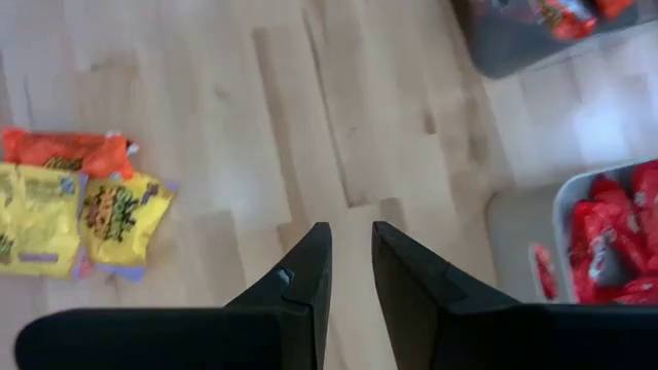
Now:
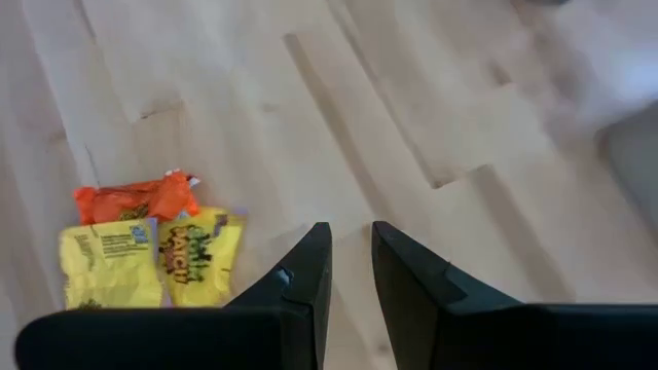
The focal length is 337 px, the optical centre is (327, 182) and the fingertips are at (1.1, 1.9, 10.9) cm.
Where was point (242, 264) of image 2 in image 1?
[163, 233]
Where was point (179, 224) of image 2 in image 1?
[109, 184]
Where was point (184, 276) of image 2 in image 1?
[104, 233]
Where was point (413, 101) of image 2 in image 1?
[352, 124]
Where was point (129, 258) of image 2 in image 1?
[51, 204]
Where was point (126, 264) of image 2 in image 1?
[47, 210]
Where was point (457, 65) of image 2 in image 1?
[397, 105]
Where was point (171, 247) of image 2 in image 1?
[96, 203]
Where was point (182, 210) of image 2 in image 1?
[115, 171]
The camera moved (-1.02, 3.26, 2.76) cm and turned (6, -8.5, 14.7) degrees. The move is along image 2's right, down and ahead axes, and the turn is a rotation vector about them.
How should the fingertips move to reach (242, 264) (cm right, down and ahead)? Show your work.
In image 1: (163, 233)
Lens distortion: small
With the camera's turn undone = (163, 233) rotated by (-6, 8.5, -14.7) degrees = (239, 299)
Parallax in y = 299 - 264 = 35 px
Pixels from centre = 299 - 182 = 117 px
Depth = (focal length * move down - pixels from centre * move ahead) / parallax = (337 * 3.26 - 117 * 2.76) / 35 = (1098.62 - 322.92) / 35 = 775.7 / 35 = 22.2 cm
Right of the camera = (x - centre x) * depth / focal length = (242 - 327) * 22.2 / 337 = -5.6 cm
Down from the camera = (y - centre y) * depth / focal length = (264 - 182) * 22.2 / 337 = 5.4 cm
From the fingertips = (right, down, depth) - fingertips = (-5.6, 5.4, 22.2) - (1.1, 1.9, 10.9) = (-6.7, 3.5, 11.3) cm
Is that point where the fingertips would close? no
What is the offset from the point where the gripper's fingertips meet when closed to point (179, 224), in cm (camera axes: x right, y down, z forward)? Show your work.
In image 1: (109, 184)
Lens distortion: small
With the camera's turn undone = (109, 184) rotated by (-6, 8.5, -14.7) degrees = (183, 263)
Parallax in y = 263 - 224 = 39 px
Pixels from centre = 263 - 182 = 81 px
Depth = (focal length * move down - pixels from centre * move ahead) / parallax = (337 * 3.26 - 81 * 2.76) / 39 = (1098.62 - 223.56) / 39 = 875.06 / 39 = 22.4 cm
Right of the camera = (x - centre x) * depth / focal length = (179 - 327) * 22.4 / 337 = -9.8 cm
Down from the camera = (y - centre y) * depth / focal length = (224 - 182) * 22.4 / 337 = 2.8 cm
From the fingertips = (right, down, depth) - fingertips = (-9.8, 2.8, 22.4) - (1.1, 1.9, 10.9) = (-10.9, 0.9, 11.5) cm
Is that point where the fingertips would close? no
